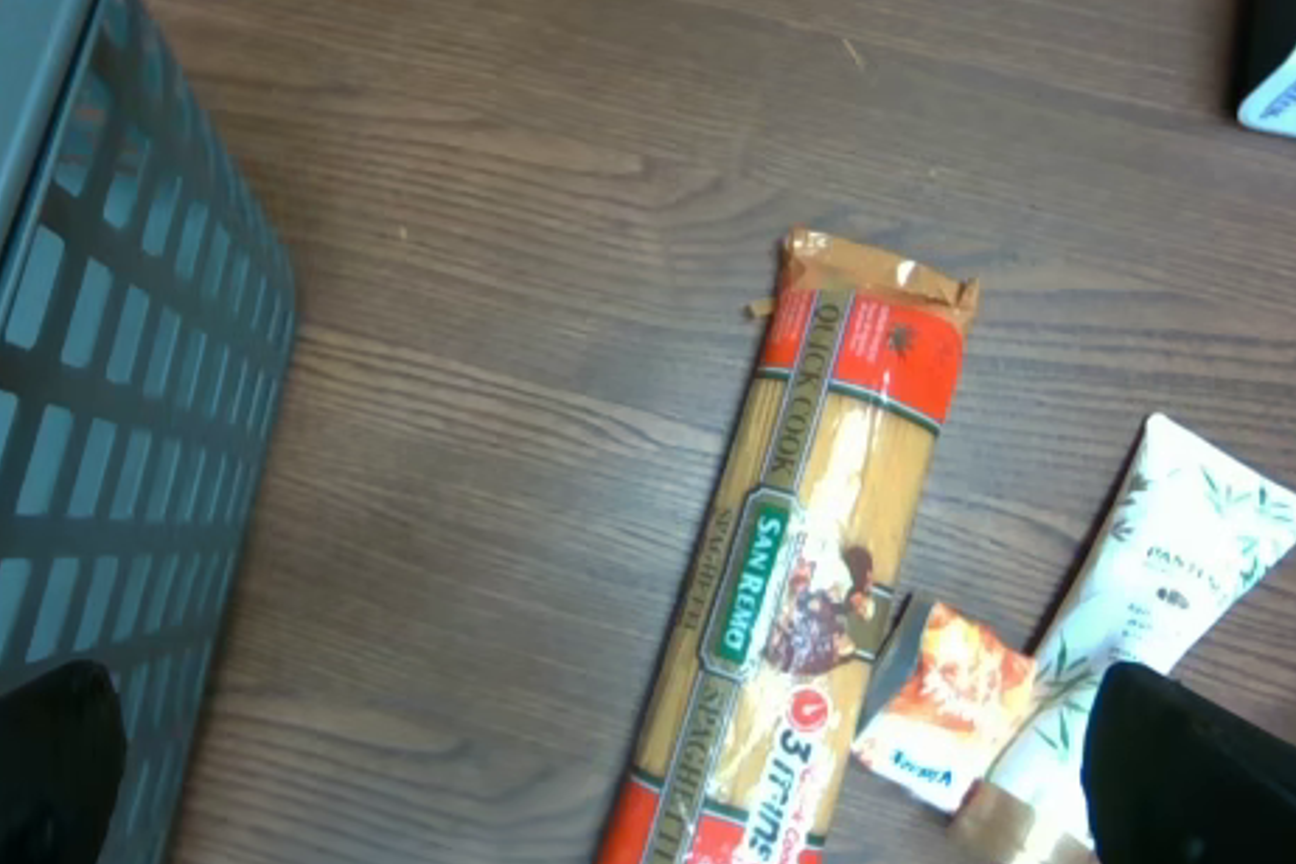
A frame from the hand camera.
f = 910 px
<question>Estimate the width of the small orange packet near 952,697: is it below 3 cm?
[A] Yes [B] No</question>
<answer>B</answer>
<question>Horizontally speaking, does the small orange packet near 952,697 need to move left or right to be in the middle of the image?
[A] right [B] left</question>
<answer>B</answer>
